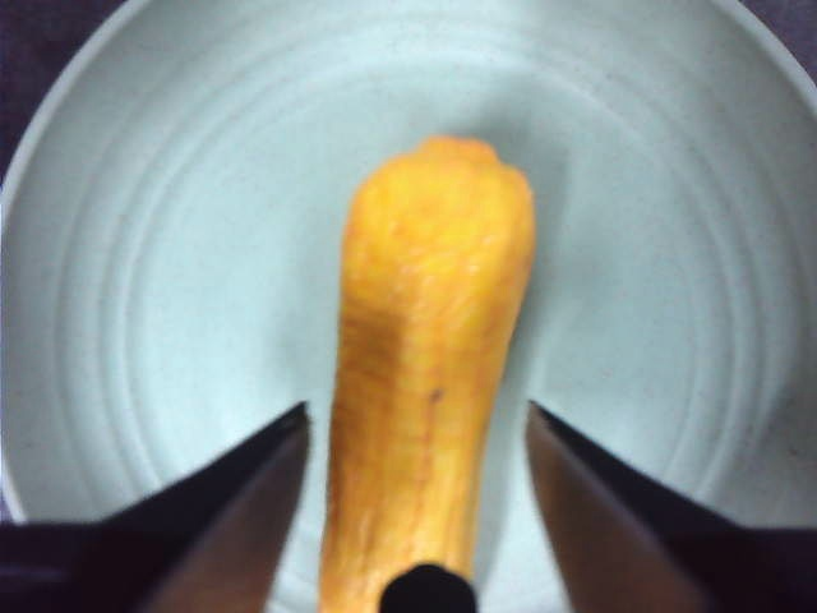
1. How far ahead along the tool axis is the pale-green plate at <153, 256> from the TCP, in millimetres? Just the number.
29
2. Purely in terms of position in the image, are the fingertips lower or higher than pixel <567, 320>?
lower
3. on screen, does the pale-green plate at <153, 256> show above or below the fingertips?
above
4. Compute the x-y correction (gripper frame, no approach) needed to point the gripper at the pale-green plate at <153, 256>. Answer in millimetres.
68 to the left; 30 up
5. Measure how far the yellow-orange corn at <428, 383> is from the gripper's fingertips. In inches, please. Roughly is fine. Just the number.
1
